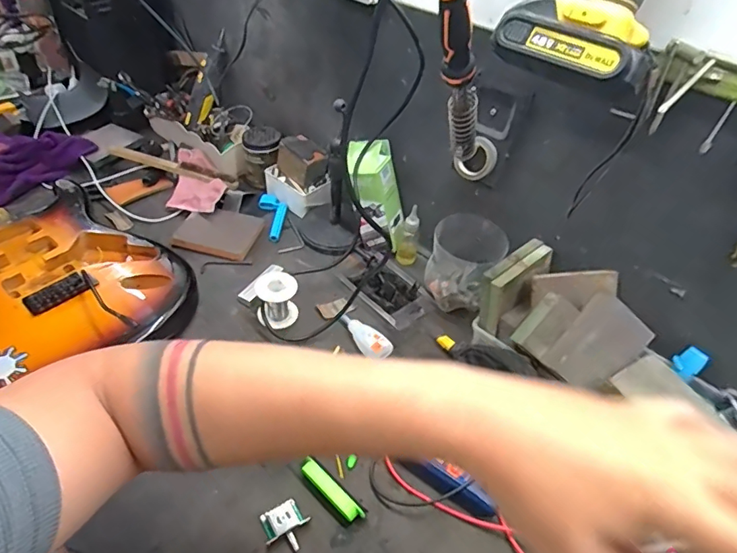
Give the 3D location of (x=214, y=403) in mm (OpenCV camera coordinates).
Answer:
(-99, 81, 304)

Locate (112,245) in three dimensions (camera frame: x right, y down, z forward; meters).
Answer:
(-0.379, -0.046, 0.691)

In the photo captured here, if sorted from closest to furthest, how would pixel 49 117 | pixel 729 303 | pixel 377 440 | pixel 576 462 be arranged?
pixel 576 462, pixel 377 440, pixel 729 303, pixel 49 117

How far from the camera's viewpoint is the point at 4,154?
0.80 meters

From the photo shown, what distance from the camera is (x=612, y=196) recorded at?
0.57 meters

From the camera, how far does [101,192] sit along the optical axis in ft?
2.68

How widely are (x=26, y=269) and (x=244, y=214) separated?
1.074 ft

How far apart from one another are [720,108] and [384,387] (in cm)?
39.5

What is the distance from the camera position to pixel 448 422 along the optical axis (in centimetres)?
28.1

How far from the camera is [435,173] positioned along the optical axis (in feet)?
2.28

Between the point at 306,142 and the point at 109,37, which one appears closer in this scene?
the point at 306,142

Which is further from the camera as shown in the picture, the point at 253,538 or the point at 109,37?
the point at 109,37

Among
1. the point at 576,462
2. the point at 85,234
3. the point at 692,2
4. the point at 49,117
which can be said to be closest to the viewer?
the point at 576,462

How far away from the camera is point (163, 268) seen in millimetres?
655

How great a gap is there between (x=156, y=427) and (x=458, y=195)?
1.640 ft

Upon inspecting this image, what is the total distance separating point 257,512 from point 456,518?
194mm

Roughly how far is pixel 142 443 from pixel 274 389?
10.4cm

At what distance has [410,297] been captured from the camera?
692 millimetres

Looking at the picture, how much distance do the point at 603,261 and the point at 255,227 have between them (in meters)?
0.49

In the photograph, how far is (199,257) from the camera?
2.398ft

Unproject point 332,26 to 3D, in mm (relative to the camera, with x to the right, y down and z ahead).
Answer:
(-52, -353, 691)

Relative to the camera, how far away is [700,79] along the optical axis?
0.45m

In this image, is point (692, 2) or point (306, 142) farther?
point (306, 142)
